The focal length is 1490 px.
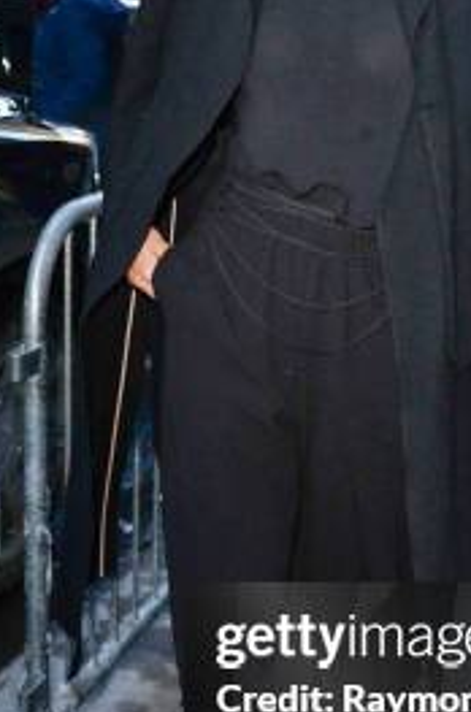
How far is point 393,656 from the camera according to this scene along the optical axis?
2902mm

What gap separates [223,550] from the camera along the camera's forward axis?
2.63 m

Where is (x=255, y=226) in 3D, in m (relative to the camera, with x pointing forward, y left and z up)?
(2.46, -0.03, 0.21)

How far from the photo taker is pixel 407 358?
8.02 ft

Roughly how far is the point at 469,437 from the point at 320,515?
0.31 meters

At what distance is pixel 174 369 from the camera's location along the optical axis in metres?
2.59

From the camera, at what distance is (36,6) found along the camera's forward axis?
24.2 ft

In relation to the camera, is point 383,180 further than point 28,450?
No

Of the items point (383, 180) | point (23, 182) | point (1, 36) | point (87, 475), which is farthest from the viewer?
point (1, 36)

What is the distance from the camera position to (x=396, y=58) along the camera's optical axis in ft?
7.80

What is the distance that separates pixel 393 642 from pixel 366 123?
3.50 feet

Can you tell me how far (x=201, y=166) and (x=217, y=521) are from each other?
2.03 ft

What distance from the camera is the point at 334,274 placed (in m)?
2.46

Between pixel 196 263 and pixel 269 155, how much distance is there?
24cm

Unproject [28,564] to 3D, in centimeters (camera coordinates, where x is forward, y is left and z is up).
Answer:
(308, 43, -43)

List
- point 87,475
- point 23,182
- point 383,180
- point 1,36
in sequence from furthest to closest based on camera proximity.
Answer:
point 1,36 → point 23,182 → point 87,475 → point 383,180

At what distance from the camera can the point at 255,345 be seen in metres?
2.51

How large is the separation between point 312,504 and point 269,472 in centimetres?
13

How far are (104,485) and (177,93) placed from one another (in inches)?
32.1

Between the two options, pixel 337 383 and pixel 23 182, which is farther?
pixel 23 182

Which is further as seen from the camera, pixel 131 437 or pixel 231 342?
pixel 131 437

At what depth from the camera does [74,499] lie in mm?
2853

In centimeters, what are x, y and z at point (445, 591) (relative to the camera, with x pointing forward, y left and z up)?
(276, -39, -44)
